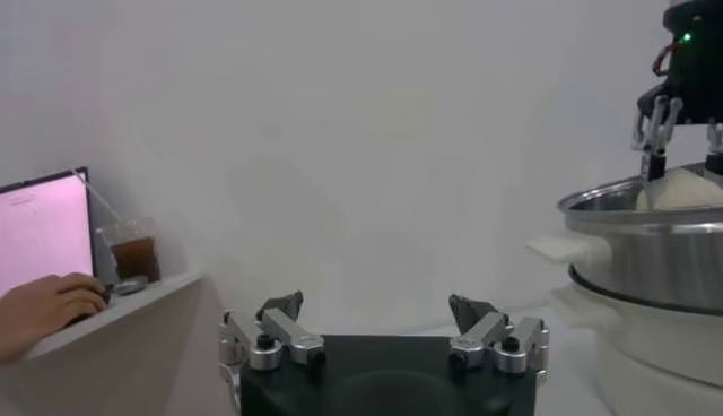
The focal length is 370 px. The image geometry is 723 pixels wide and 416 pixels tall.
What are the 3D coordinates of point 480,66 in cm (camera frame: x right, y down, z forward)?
(20.7, -25.2, 65.1)

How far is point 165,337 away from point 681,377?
84.7 cm

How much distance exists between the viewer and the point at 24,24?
731mm

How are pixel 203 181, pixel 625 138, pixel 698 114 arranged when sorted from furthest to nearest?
pixel 203 181, pixel 625 138, pixel 698 114

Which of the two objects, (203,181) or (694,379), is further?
(203,181)

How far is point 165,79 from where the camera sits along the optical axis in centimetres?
71.6

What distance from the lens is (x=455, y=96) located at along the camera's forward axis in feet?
2.171

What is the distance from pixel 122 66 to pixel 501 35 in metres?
0.717

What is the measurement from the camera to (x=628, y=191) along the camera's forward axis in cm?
44.3

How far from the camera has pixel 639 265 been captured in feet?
0.942

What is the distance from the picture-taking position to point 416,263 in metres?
0.704

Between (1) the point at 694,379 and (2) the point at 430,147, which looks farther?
(2) the point at 430,147

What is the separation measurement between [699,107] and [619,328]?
21.8cm

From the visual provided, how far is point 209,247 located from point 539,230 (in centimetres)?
63.6

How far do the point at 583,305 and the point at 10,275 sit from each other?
3.198 ft

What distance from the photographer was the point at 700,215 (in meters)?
0.249

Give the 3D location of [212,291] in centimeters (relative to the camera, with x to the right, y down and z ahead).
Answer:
(-30.9, 16.7, 76.0)

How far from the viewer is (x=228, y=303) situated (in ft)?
2.491

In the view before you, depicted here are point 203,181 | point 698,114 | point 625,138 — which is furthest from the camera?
point 203,181

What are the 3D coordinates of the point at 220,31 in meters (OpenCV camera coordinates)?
(-0.268, -0.335, 0.694)

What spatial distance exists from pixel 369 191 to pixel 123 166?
0.504 m

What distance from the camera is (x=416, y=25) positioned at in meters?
0.656

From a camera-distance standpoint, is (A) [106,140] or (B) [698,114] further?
(A) [106,140]
